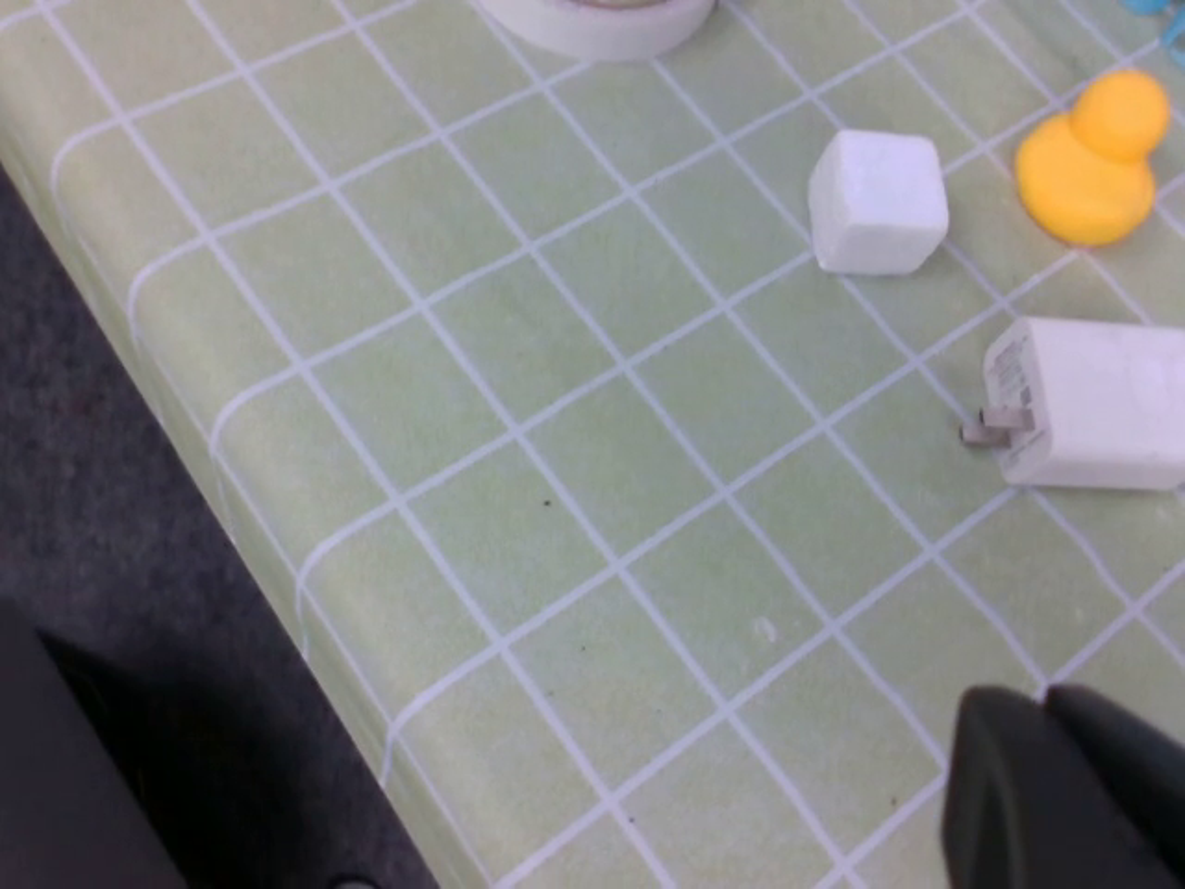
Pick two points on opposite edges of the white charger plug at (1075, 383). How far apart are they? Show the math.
Real size ≈ 4.8 cm
Opposite edges: (1072, 486), (1078, 321)
Size in pixels = √((1078 − 1072)² + (486 − 321)²) = 165 px
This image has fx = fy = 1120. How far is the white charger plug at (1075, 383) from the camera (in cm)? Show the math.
Distance from the camera = focal length × real size ÷ size in pixels = 1120 × 4.8 ÷ 165 = 32.6 cm
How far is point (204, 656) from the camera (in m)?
1.074
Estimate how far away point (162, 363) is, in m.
0.318
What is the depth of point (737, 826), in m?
0.286
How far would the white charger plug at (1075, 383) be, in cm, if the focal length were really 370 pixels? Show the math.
Distance from the camera = focal length × real size ÷ size in pixels = 370 × 4.8 ÷ 165 = 10.8 cm
